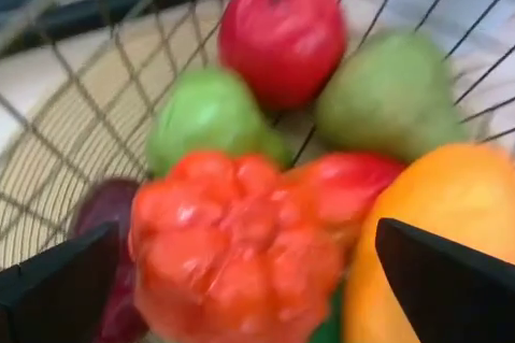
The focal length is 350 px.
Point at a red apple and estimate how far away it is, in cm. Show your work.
Pixel: (283, 27)
Endpoints: (218, 44), (346, 44)
Apparent size = 346 − 218 = 128 px
True size ≈ 7.6 cm
Depth = focal length × true size ÷ apparent size = 350 × 7.6 ÷ 128 = 20.8 cm
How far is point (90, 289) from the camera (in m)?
0.09
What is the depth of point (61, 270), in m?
0.07
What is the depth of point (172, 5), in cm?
29.3
